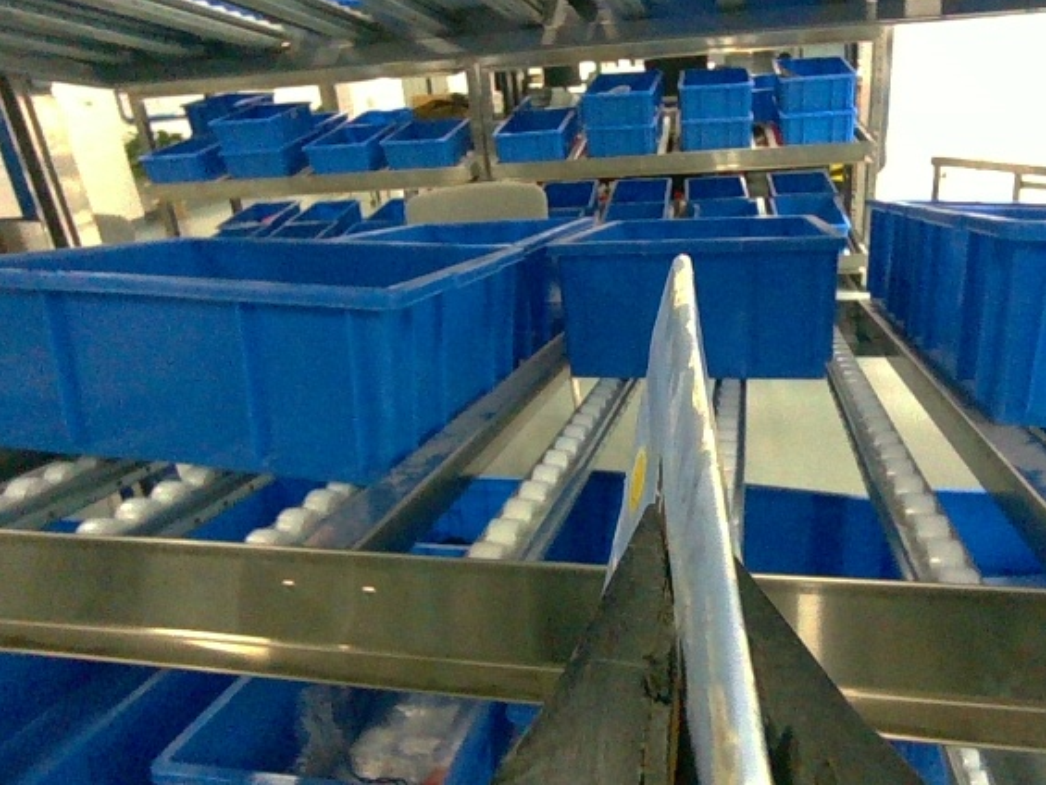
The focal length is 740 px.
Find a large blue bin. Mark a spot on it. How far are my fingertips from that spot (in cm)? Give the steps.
Where the fingertips would meet: at (670, 521), depth: about 10.1 cm
Large blue bin: at (765, 271), depth: about 82.8 cm
Forward = object depth - fingertip depth = 82.8 - 10.1 = 72.7 cm
Right of the fingertips: about 17.0 cm
Down from the fingertips: about -11.5 cm
Total distance = sqrt(forward^2 + right^2 + down^2) = sqrt(72.7^2 + 17.0^2 + (-11.5)^2) = 75.5 cm
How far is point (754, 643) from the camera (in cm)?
7.2
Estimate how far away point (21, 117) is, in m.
1.221
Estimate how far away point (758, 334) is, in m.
0.850
